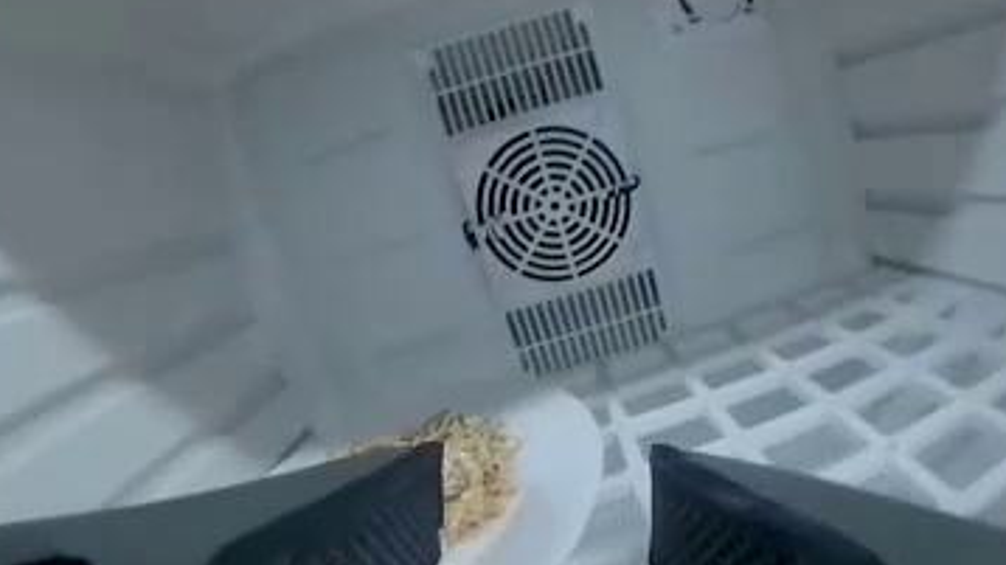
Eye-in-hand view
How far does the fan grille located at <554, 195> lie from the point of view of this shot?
~218 millimeters
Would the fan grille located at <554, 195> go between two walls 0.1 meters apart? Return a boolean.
True
